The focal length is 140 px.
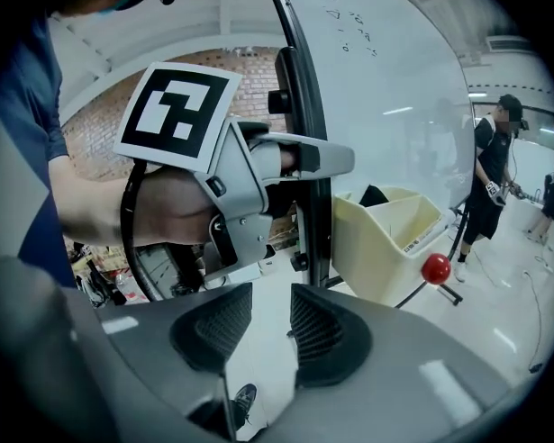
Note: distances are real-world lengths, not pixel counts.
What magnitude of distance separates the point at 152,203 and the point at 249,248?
3.99 inches

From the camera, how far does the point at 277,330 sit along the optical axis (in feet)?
2.370

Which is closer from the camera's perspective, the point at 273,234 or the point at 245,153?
the point at 245,153

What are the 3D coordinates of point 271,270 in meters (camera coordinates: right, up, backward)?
(-0.050, -0.464, -1.236)

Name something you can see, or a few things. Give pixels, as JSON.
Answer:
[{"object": "red knob", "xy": [436, 269]}, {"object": "person", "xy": [492, 181]}]

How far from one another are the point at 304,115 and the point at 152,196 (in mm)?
169

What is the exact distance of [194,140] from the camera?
0.076m

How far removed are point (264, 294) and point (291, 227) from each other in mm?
768

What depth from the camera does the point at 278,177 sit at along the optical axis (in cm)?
11.1

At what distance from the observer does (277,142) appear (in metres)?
0.102

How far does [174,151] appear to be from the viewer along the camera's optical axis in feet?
0.239

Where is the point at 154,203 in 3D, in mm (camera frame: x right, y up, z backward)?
(-111, 17, -97)

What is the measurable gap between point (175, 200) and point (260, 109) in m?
1.350

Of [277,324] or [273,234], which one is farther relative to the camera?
[273,234]

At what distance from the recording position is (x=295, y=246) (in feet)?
5.121

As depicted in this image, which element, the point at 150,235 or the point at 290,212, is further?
the point at 290,212

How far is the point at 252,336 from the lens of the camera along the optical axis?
0.703 metres

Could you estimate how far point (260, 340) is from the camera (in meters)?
0.672
